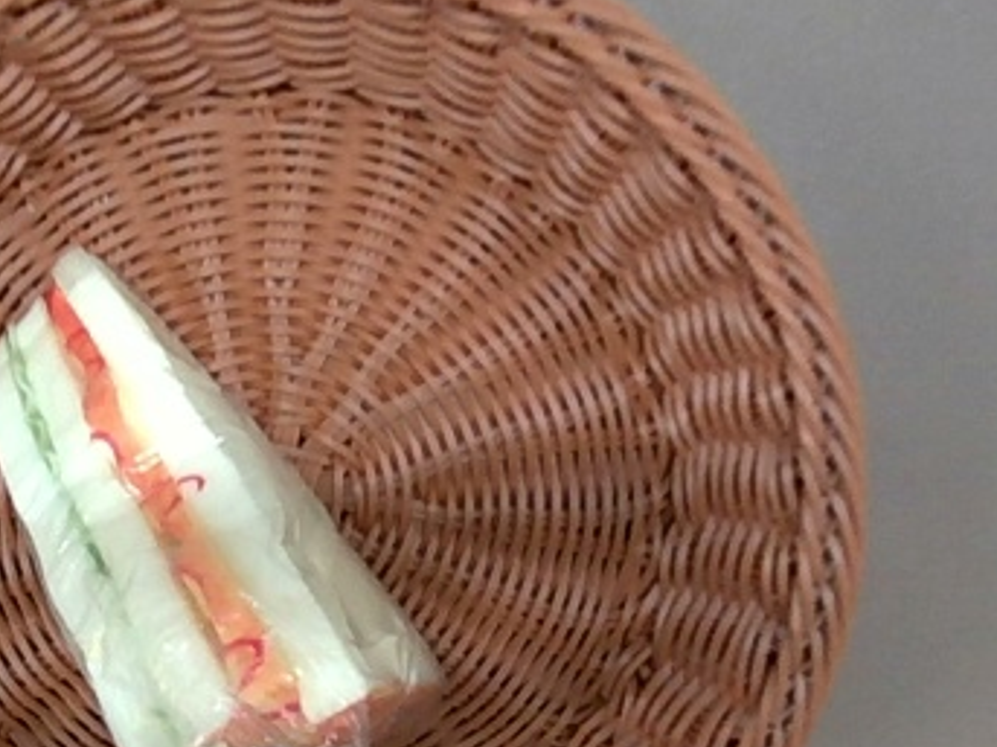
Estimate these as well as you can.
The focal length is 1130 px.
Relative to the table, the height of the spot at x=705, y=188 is 55 millimetres.
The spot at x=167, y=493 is 87 millimetres above the table.
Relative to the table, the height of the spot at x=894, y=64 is 0 millimetres.
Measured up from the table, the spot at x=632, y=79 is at 59 millimetres.
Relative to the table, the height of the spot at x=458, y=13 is 50 millimetres.
